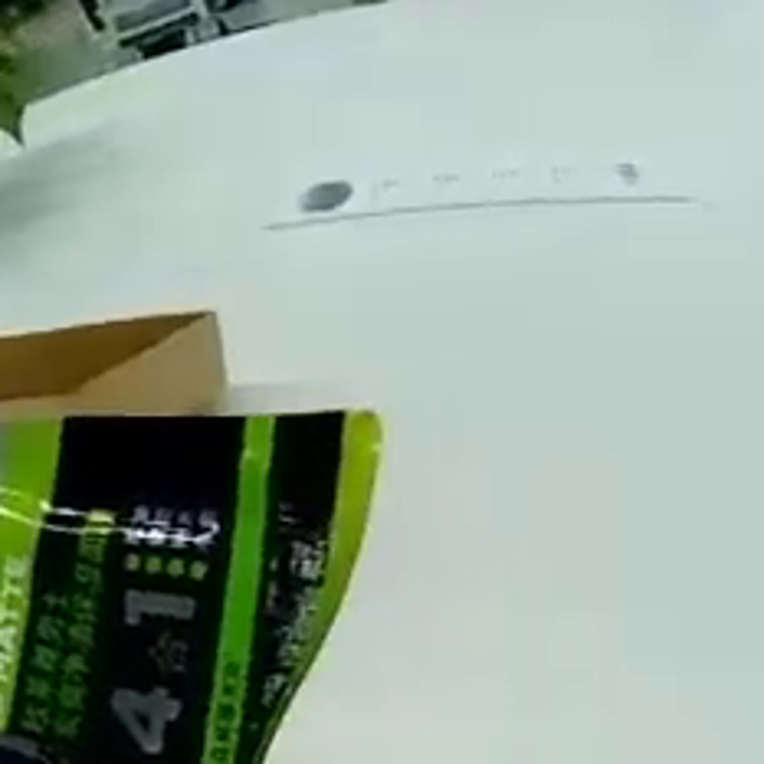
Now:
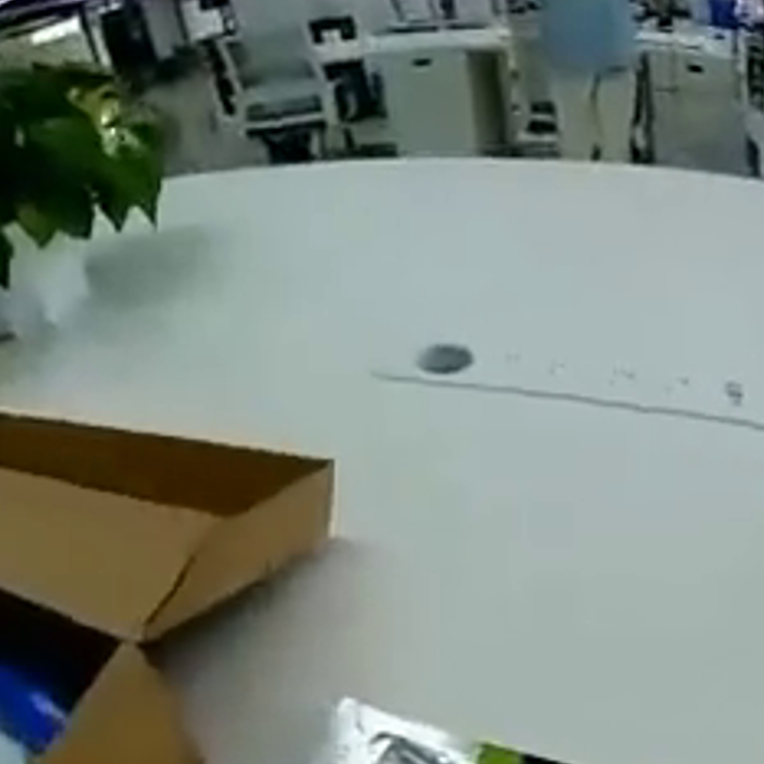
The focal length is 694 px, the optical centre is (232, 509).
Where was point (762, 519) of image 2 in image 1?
[678, 285]
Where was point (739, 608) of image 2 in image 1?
[668, 374]
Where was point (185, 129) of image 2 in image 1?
[58, 56]
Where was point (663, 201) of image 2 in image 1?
[537, 12]
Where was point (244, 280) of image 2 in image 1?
[121, 173]
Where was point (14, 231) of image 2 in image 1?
out of view
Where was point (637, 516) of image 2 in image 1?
[543, 303]
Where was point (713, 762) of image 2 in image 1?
[669, 534]
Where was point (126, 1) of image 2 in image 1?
out of view
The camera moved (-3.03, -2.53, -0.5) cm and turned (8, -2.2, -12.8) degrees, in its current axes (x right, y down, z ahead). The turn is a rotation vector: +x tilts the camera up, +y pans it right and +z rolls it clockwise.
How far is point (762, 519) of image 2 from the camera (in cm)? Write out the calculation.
Match in image 1: (678, 285)
Lens distortion: too large to triangulate
Depth ~ 29.4 cm
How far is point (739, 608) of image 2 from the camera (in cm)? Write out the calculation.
Match in image 1: (668, 374)
Lens distortion: too large to triangulate
Depth ~ 26.3 cm
